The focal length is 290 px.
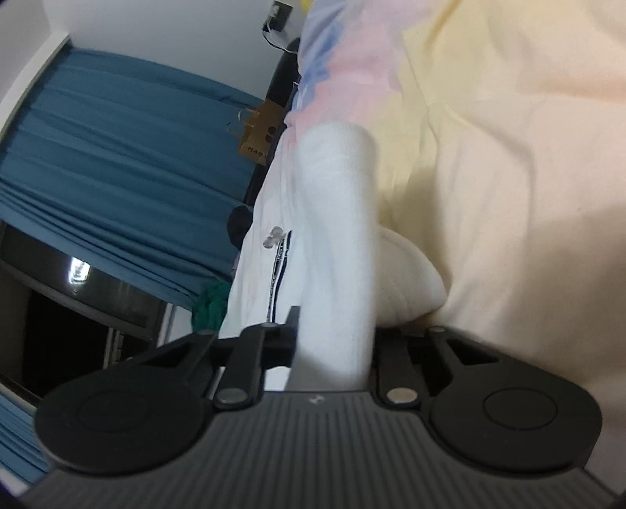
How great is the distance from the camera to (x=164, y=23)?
3.840 ft

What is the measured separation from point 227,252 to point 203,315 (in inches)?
18.81

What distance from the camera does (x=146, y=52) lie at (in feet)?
4.634

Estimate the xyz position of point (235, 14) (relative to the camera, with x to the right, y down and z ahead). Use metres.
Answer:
(-0.444, -1.227, 1.124)

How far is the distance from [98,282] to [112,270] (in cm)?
39.1

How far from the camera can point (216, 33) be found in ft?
4.180

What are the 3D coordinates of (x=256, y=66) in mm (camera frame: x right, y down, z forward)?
(-398, -1127, 1538)

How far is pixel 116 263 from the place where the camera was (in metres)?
1.319

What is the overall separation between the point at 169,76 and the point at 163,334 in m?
1.709

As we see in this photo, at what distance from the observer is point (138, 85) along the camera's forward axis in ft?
4.926

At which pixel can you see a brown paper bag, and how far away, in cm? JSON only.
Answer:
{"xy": [257, 133], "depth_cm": 154.1}

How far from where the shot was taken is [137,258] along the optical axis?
4.563 feet

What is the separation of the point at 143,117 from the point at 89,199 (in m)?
0.635

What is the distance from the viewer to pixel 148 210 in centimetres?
148.1

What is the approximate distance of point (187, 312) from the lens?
1557 millimetres

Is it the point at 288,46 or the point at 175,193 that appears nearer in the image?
the point at 288,46
